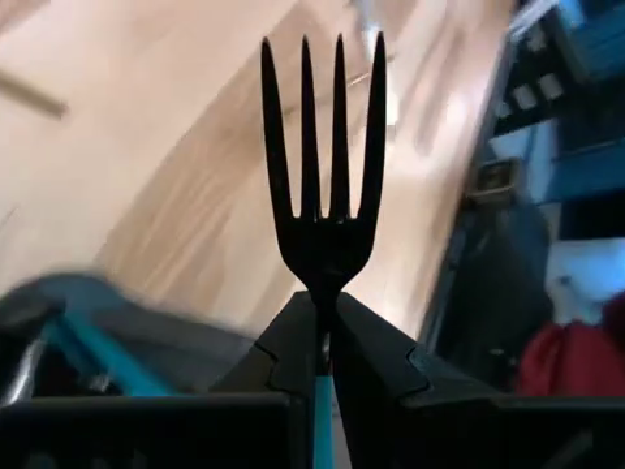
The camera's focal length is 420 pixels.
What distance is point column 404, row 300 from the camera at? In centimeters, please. Around 34.2cm
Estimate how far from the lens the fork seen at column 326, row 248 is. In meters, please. Around 0.097m
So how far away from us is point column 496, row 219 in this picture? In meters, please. Around 0.421m
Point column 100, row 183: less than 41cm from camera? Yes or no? Yes
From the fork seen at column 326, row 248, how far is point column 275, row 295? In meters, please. Around 0.166m
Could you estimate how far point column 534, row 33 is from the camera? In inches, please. Around 27.3in
